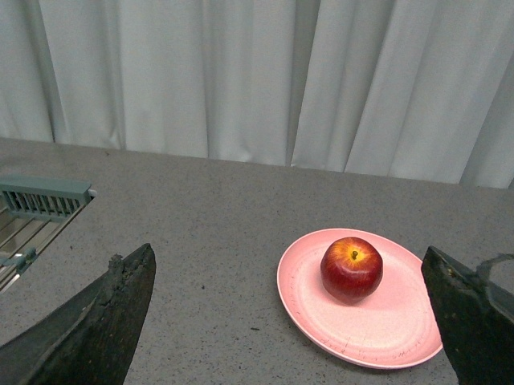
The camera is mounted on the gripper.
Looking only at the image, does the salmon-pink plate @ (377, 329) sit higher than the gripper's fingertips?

no

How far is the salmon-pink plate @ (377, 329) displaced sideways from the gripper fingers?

right 0.142 metres

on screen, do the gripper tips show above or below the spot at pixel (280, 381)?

above

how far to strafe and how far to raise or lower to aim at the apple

right 0.109 metres, down 0.207 metres

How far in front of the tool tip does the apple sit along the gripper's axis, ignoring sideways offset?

approx. 0.218 metres

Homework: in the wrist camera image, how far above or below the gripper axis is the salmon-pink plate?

down 0.276 metres

